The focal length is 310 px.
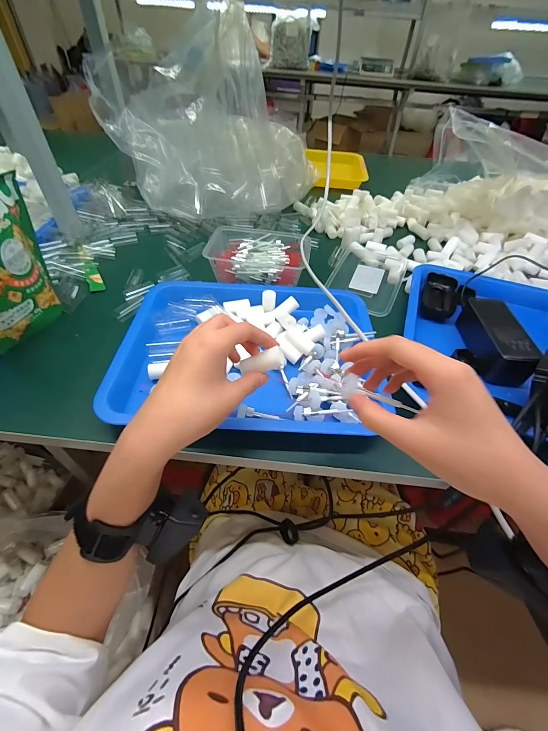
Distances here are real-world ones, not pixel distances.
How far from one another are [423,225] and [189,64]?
0.584 m

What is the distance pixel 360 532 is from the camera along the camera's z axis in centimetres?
48.0

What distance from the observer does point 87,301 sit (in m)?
0.504

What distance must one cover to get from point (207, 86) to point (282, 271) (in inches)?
17.99

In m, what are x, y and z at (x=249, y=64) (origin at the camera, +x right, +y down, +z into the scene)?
(-0.050, -0.615, 0.639)

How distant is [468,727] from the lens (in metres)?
0.247

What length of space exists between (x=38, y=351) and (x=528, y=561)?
0.594 meters

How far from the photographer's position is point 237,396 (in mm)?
252

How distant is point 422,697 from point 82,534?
32.0 cm

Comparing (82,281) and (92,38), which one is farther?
(92,38)

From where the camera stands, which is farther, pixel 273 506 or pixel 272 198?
pixel 272 198

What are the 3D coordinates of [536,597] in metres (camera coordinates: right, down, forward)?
(0.185, 0.164, 0.220)

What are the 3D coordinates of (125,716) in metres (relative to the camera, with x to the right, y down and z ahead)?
(-0.095, 0.225, 0.200)

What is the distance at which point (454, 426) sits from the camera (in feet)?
0.604

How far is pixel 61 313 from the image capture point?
1.563ft

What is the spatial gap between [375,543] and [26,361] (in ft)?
1.884

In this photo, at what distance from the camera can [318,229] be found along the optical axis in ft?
2.245

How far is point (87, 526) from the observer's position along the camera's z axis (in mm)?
231

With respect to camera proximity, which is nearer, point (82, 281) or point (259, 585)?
point (259, 585)

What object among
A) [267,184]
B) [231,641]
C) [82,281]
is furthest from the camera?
[267,184]

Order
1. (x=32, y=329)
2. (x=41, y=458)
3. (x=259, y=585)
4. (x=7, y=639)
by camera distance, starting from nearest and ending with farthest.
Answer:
1. (x=7, y=639)
2. (x=259, y=585)
3. (x=32, y=329)
4. (x=41, y=458)

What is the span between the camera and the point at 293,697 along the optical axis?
0.226 meters

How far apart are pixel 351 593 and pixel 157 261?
1.943ft
